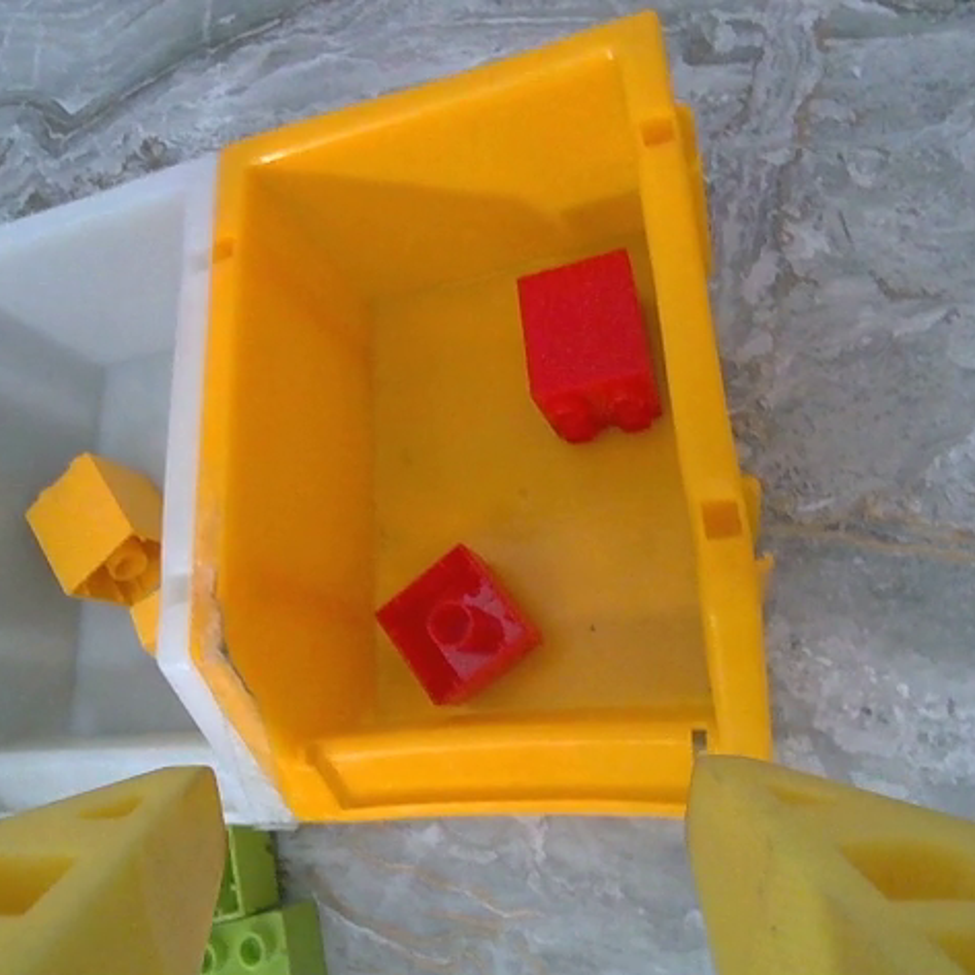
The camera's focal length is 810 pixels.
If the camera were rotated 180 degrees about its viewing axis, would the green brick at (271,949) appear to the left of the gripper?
no
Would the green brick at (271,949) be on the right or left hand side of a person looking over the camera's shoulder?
left
